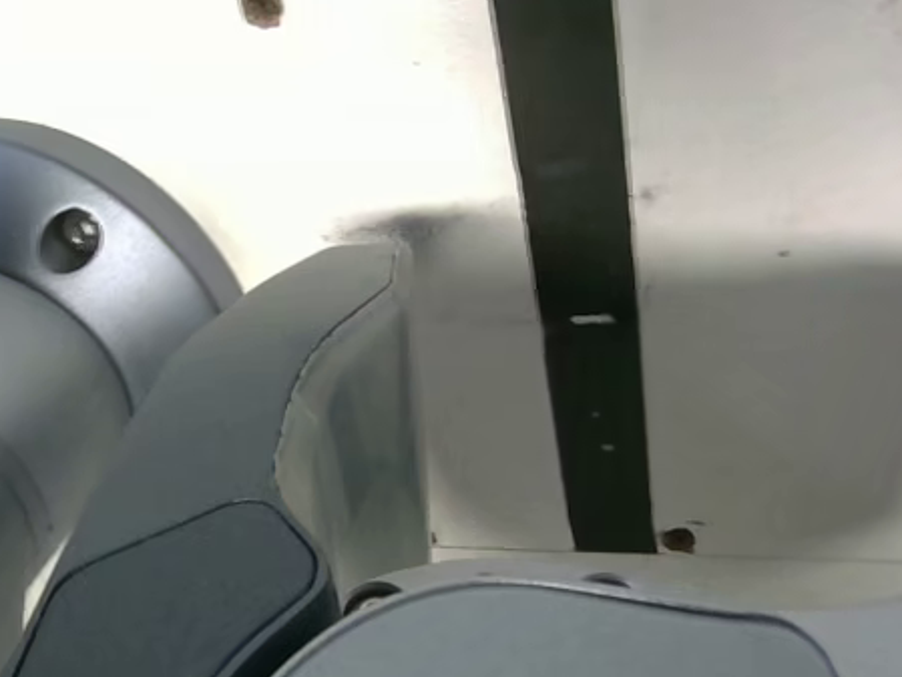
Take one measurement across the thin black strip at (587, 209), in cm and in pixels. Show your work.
Actual span: about 1.9 cm
Edges: (526, 214), (630, 206)
Span in pixels = sqrt((630 - 526)^2 + (214 - 206)^2) = 104 px
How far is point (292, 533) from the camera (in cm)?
7.1
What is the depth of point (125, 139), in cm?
16.1
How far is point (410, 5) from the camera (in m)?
0.134
